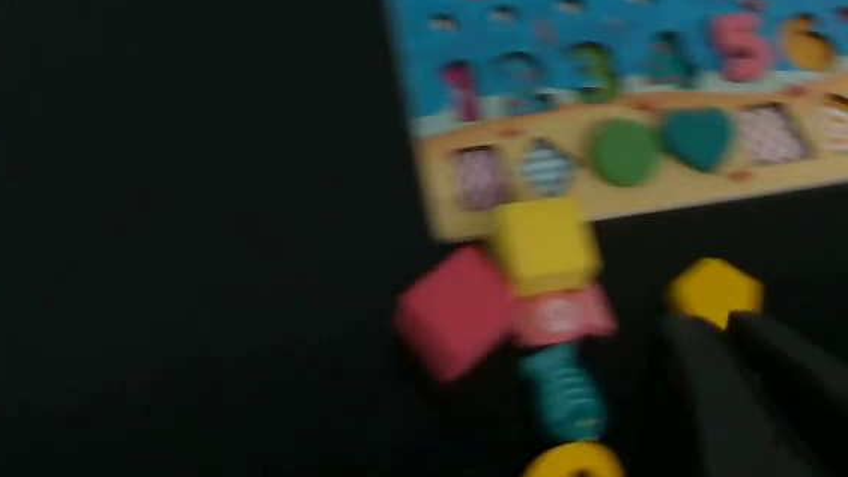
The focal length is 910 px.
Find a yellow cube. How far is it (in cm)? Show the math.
Pixel: (545, 249)
Opposite edges: (495, 253), (593, 237)
Size in the image = √((593 − 495)² + (253 − 237)²) = 99 px
Actual size ≈ 4.4 cm
Depth = focal length × actual size ÷ size in the image = 910 × 4.4 ÷ 99 = 40.4 cm
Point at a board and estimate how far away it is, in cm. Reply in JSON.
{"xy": [695, 27], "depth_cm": 51.9}
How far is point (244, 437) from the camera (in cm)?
39.3
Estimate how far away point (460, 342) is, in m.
0.38
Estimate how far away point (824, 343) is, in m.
0.42
